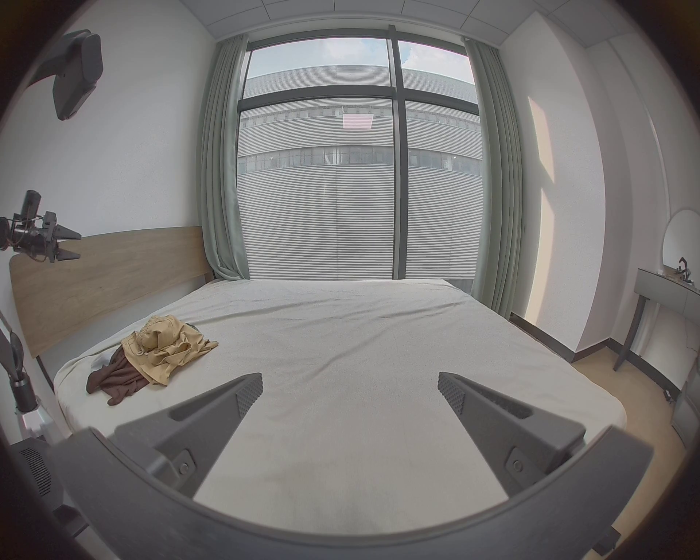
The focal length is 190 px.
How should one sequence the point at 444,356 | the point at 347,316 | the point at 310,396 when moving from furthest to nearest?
the point at 347,316 → the point at 444,356 → the point at 310,396

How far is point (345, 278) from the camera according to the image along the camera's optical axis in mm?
1624

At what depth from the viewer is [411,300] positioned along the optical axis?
40.57 inches

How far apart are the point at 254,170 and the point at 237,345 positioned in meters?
1.45

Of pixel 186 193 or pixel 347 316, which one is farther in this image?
pixel 186 193

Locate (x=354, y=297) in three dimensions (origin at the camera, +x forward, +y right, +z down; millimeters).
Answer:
(1098, 28, 97)

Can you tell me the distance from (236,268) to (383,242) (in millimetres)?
1261

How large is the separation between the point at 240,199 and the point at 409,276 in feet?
5.19

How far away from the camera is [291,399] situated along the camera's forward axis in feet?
1.33

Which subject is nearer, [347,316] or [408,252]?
[347,316]

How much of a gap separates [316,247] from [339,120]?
1.12m

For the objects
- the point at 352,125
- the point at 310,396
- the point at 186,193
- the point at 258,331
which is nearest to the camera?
the point at 310,396

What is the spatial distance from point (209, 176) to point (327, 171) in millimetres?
968

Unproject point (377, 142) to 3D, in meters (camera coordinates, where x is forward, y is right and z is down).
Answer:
(1.359, 0.229, -1.155)

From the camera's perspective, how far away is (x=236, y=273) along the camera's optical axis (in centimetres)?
146.4

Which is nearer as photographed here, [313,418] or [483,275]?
[313,418]

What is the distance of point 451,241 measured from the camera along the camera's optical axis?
145.0 cm

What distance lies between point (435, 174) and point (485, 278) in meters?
0.96

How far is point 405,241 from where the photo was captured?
4.720 ft

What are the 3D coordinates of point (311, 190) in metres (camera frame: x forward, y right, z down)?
(1.442, -0.318, -0.736)

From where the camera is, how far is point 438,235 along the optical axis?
1441 millimetres

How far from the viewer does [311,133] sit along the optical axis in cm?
131.7

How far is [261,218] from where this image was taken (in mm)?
1468
